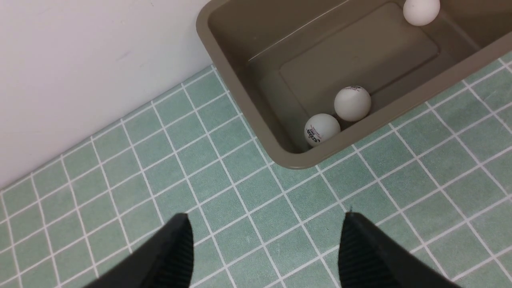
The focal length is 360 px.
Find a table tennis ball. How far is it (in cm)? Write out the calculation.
Location: (322, 127)
Opposite edges: (305, 136), (335, 118)
Size in pixels = sqrt((335 - 305)^2 + (136 - 118)^2) = 35 px
Real size ≈ 4.0 cm
Distance = focal length * real size / size in pixels = 360 * 4.0 / 35 = 41.1 cm
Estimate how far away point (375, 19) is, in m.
0.462
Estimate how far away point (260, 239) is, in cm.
40.0
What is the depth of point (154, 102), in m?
0.496
